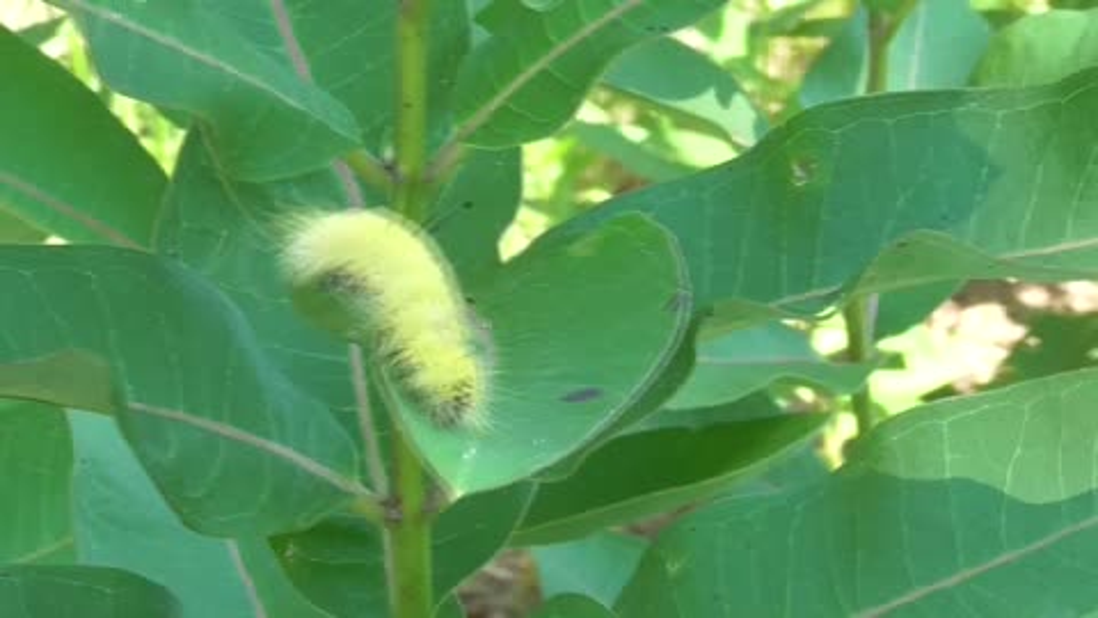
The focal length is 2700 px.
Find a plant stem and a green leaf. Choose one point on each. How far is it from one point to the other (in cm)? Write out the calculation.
Plant stem: pixel (861, 353), depth ≈ 75.2 cm
Green leaf: pixel (657, 474), depth ≈ 65.2 cm
Gap in the image plane ≈ 6.7 cm
Depth gap = 75.2 − 65.2 = 10.0 cm
Straight-line distance = √(gap in the image plane² + depth gap²) = √(6.7² + 10.0²) = 12.0 cm
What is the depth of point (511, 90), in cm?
53.8
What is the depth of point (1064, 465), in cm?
59.6
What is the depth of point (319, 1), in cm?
57.5
